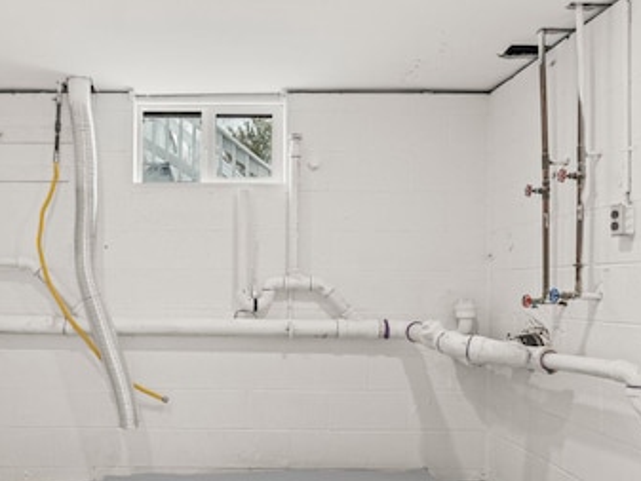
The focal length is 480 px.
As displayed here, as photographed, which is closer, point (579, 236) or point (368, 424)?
point (579, 236)

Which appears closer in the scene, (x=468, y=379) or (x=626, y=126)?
(x=626, y=126)

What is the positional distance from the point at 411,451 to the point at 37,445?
214 cm

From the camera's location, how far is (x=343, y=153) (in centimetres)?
292

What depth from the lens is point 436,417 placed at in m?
2.84

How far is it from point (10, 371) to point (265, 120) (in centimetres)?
211

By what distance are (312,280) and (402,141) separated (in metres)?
0.95

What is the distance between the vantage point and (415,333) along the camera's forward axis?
268 centimetres

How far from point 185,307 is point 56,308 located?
748mm

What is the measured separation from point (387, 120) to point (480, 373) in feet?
5.04

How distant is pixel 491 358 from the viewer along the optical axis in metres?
2.37

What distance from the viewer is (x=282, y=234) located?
2.80 m

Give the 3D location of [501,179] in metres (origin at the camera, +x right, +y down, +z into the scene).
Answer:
(0.93, -0.31, 2.93)

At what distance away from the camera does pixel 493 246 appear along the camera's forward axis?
116 inches

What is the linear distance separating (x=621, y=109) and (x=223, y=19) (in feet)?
5.22

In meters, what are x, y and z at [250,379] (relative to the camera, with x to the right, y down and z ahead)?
(-0.41, 0.80, 2.66)

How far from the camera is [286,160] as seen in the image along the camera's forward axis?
2851 millimetres

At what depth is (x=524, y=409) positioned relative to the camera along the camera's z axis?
2.61 meters

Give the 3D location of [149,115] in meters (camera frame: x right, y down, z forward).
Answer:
(-1.05, -0.75, 2.84)

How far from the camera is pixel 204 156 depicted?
2.82 m

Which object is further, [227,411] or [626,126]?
[227,411]
